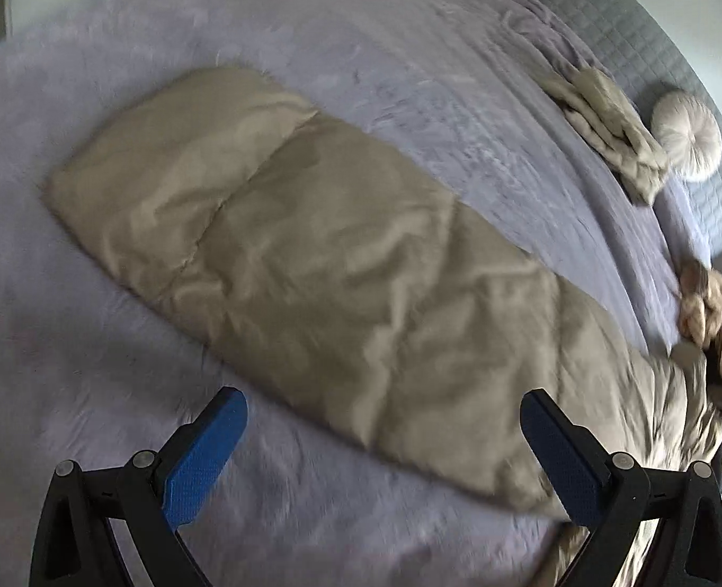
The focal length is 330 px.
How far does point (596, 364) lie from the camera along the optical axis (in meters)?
0.185

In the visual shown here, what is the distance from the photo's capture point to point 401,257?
0.504 feet

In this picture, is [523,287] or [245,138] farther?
[523,287]

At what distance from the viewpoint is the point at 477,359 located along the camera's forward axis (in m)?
0.150

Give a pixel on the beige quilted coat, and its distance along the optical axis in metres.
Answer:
(324,273), 0.138 metres

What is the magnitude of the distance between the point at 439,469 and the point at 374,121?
22.3 cm

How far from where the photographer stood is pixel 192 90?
14.2 centimetres

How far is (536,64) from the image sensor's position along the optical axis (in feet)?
1.811

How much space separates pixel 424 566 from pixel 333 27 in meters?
0.431

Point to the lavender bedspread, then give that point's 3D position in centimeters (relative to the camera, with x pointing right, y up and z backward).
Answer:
(352, 40), at (-1.3, 24.9, -25.2)

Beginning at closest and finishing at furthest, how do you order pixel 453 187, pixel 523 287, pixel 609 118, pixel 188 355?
pixel 188 355, pixel 523 287, pixel 453 187, pixel 609 118

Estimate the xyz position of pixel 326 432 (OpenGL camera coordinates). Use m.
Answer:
(-0.016, -0.059, -0.131)

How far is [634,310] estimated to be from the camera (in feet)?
1.030

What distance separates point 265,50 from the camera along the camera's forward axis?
199 millimetres

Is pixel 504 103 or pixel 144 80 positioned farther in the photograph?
pixel 504 103

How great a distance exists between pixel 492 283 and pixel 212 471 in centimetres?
15.9

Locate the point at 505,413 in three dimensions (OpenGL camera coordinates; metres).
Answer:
(0.072, -0.061, -0.145)

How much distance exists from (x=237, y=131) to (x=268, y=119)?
0.020m

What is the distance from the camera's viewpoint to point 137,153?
11.9 centimetres
